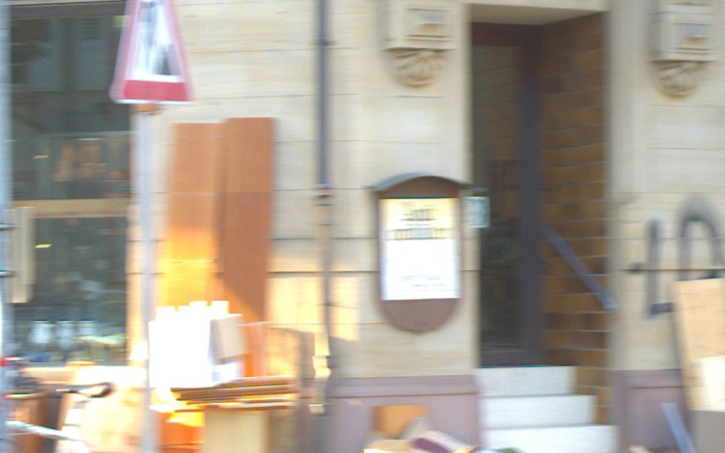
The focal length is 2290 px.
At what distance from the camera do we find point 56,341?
1500 cm

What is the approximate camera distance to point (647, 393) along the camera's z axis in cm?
1474

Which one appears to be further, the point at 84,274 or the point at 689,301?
the point at 84,274

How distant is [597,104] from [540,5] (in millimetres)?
951

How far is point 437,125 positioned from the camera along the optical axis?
14151mm

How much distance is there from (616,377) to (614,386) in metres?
0.10

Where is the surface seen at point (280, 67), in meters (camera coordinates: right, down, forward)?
(-0.50, -0.97, 14.11)

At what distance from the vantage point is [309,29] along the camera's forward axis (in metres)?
14.1

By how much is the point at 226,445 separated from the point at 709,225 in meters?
3.75

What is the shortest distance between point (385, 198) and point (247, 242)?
89 centimetres

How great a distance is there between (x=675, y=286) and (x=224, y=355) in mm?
3301

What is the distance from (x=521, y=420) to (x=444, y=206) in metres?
1.62

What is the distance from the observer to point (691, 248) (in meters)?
14.9

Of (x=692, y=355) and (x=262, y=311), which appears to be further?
(x=692, y=355)

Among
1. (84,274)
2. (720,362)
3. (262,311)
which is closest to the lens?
(262,311)

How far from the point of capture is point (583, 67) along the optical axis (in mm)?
15420

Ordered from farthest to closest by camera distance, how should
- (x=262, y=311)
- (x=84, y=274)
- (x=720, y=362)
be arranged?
(x=84, y=274), (x=720, y=362), (x=262, y=311)

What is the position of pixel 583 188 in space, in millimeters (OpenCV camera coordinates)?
(1492, -252, 15443)

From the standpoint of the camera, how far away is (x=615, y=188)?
15100mm

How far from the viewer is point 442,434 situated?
45.3ft

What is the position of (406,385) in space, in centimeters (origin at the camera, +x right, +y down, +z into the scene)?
(27, 96, 1401)

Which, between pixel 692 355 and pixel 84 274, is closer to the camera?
pixel 692 355

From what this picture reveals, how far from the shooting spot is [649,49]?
1483 cm
